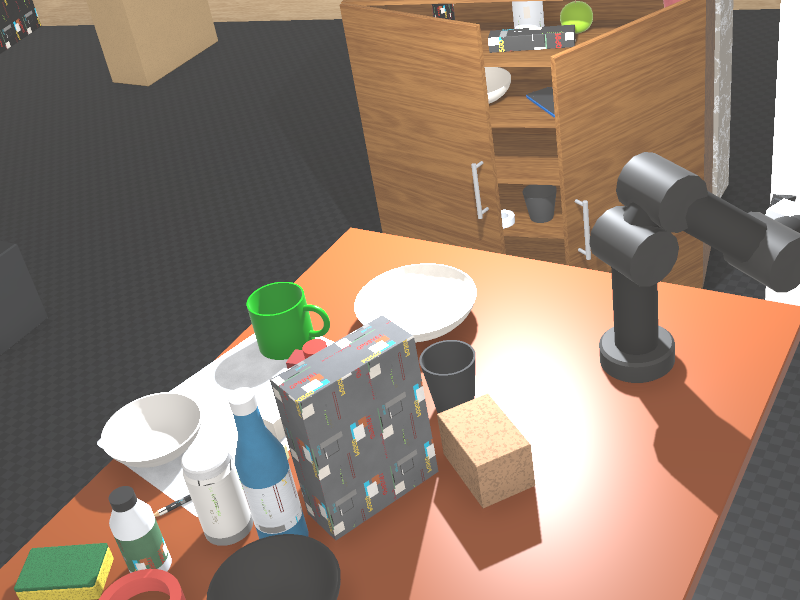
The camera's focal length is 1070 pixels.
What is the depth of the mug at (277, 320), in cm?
161.4
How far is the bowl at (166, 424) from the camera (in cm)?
144.0
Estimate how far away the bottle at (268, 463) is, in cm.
121.7
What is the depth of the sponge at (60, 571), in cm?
130.4
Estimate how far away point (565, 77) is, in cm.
212.9
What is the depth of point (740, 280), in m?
2.746
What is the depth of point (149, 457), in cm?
147.7
